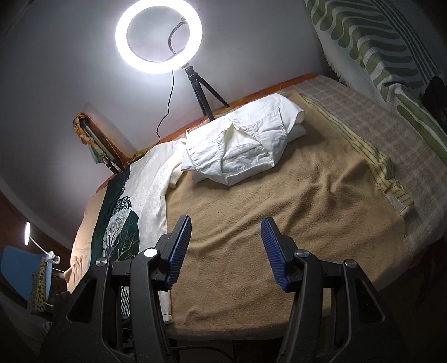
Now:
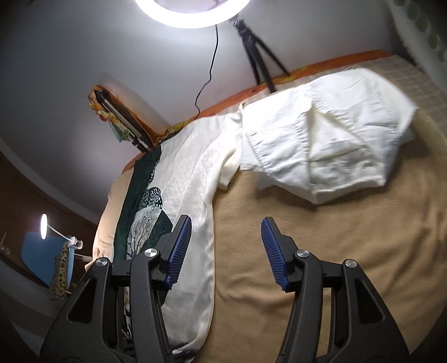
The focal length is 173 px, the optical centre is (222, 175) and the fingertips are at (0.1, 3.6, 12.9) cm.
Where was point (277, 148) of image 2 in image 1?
[204, 155]
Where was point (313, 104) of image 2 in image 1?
[232, 124]
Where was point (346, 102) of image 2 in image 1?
[255, 119]
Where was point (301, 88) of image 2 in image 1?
[228, 115]
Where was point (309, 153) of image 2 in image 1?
[223, 155]
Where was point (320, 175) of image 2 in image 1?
[229, 166]
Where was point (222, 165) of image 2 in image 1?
[172, 171]
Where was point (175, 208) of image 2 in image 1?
[140, 206]
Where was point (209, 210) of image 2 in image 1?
[163, 200]
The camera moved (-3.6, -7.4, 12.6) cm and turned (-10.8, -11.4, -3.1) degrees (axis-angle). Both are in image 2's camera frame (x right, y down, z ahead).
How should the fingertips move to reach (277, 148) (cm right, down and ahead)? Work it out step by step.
In image 1: (204, 155)
Lens distortion: too large to triangulate
Depth ≈ 21.8 cm
Right of the camera ≈ 7.3 cm
Down from the camera ≈ -3.5 cm
From the fingertips = (right, down, depth) - fingertips = (7.3, -3.5, 21.8) - (0.1, 3.6, 12.9) = (7.2, -7.1, 8.9) cm
Between the fingers? no
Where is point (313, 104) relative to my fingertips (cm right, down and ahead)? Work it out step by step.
In image 1: (232, 124)
Lens distortion: too large to triangulate
Depth ≈ 21.1 cm
Right of the camera ≈ 13.3 cm
Down from the camera ≈ -10.5 cm
From the fingertips = (right, down, depth) - fingertips = (13.3, -10.5, 21.1) - (0.1, 3.6, 12.9) = (13.2, -14.1, 8.2) cm
Between the fingers? no
